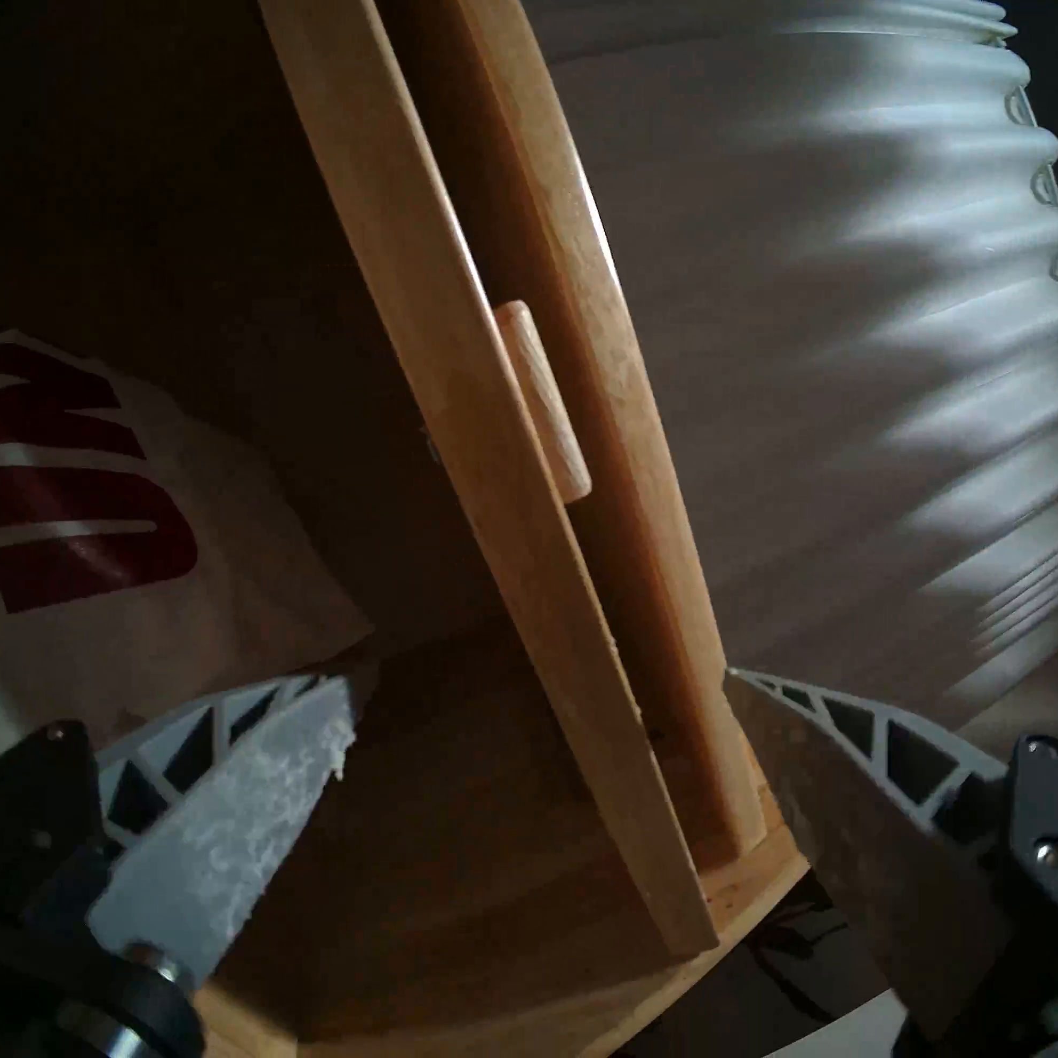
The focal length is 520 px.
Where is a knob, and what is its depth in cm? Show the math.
Position in the image: (544, 398)
Edges: (508, 302), (579, 498)
Span in pixels = sqrt((579 - 508)^2 + (498 - 302)^2) = 208 px
Physical span: about 4.0 cm
Depth = focal length * physical span / span in pixels = 520 * 4.0 / 208 = 10.0 cm
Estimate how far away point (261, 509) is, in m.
0.204
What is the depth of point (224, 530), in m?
0.167
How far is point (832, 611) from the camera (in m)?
1.173
